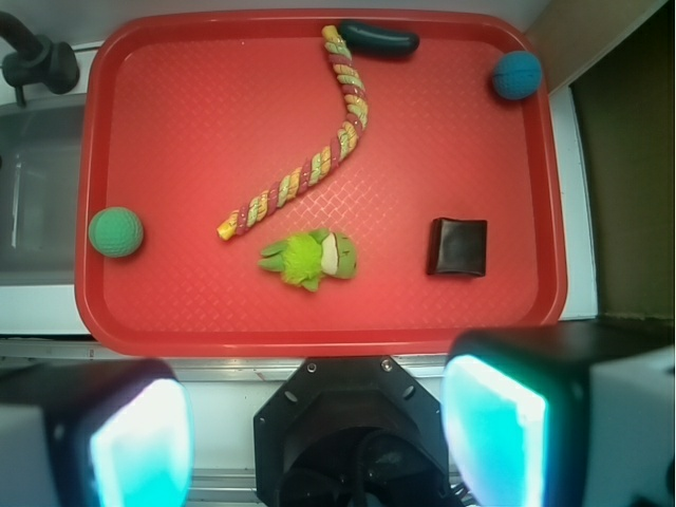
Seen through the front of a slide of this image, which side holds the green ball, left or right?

Left.

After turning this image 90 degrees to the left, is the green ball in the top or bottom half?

Bottom.

